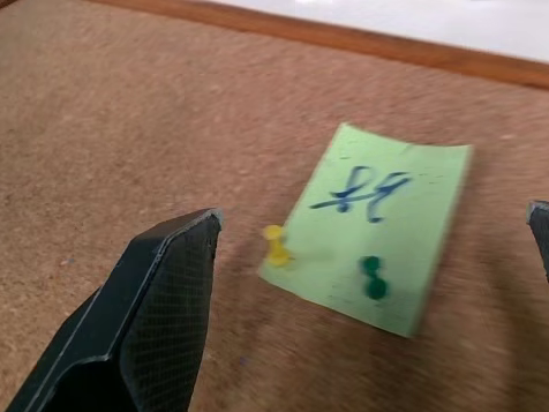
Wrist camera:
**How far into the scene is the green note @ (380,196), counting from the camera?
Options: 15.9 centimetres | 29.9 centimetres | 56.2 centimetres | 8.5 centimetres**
15.9 centimetres

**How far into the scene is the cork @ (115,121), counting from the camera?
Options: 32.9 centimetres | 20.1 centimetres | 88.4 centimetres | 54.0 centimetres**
20.1 centimetres

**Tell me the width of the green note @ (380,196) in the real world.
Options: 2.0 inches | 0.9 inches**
2.0 inches

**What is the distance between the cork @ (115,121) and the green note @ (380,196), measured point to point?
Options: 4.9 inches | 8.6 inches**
4.9 inches

